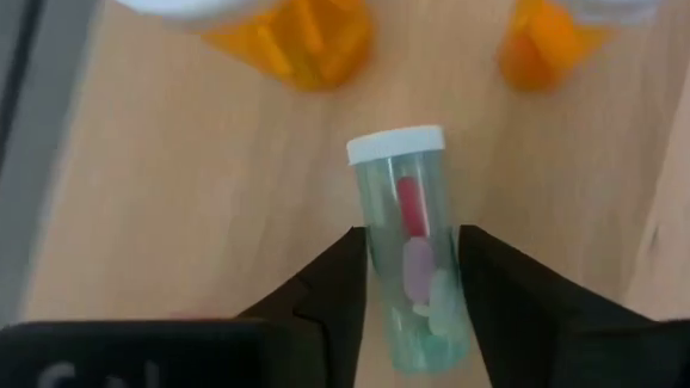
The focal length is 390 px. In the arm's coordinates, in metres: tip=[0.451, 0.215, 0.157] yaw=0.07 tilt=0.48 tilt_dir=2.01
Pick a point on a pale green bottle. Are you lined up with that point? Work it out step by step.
Pale green bottle: at (409, 245)
Going straight down, the gripper lands at: (411, 244)
Gap right in the picture ≈ 0.001 m
Gap up in the picture ≈ 0.001 m
Picture right, in the arm's axes = (cos(yaw), sin(yaw)) = (cos(0.07), sin(0.07)) = (0.998, 0.070)
Picture up, in the arm's axes = (-sin(yaw), cos(yaw)) = (-0.070, 0.998)
Move = gap right * picture right + gap up * picture up = 0.001 * (0.998, 0.070) + 0.001 * (-0.070, 0.998) = (0.001, 0.001) m
Goal = tip + move = (0.451, 0.215) + (0.001, 0.001) = (0.452, 0.216) m
Length of the move = sqrt(0.001^2 + 0.001^2) = 0.001 m
Lined up (within 0.02 m)? 0.001 < 0.02, so yes
